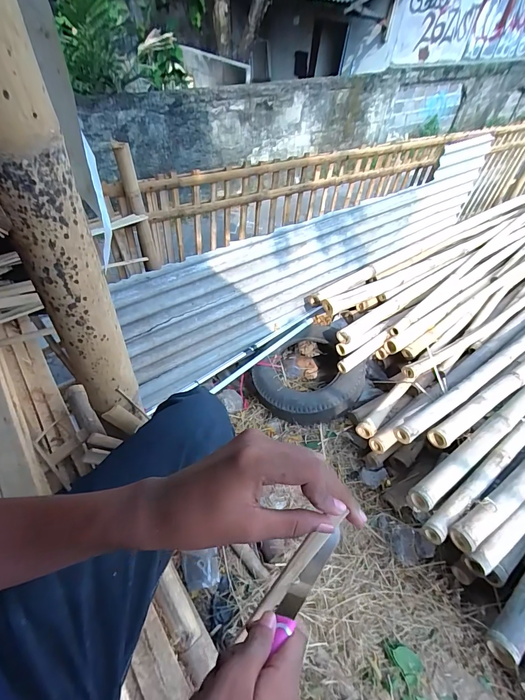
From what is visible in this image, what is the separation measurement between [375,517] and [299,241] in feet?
4.116

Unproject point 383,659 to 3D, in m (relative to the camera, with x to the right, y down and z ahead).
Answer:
(0.380, 0.972, 1.067)

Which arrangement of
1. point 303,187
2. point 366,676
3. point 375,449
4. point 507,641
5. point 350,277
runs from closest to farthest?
point 507,641
point 366,676
point 375,449
point 303,187
point 350,277

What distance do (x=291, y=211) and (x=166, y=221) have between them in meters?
0.725

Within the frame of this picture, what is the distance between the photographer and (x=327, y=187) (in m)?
1.860

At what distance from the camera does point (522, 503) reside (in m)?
1.055

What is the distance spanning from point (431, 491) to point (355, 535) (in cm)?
41.3

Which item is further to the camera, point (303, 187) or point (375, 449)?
point (303, 187)

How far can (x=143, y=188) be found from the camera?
133.4 cm

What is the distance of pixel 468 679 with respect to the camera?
107.9 centimetres

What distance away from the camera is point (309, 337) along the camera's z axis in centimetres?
180.6

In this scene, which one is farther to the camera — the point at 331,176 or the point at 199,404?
the point at 331,176

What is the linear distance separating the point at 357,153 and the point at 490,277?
1134 millimetres

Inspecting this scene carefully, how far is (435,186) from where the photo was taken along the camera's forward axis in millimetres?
2055

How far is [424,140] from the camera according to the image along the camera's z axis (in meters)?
2.028

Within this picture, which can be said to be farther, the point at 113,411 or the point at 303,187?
the point at 303,187

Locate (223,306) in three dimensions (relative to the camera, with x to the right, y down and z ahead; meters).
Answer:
(-0.181, -0.203, 1.575)

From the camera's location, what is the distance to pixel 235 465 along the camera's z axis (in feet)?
0.717

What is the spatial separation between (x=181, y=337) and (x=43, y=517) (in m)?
1.293

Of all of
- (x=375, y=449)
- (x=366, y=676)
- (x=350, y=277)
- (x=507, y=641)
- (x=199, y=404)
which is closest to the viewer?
(x=199, y=404)

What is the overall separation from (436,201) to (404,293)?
0.740m

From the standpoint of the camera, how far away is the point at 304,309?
1916mm

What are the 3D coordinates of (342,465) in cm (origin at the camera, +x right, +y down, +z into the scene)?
(35.7, 51.7, 152.0)
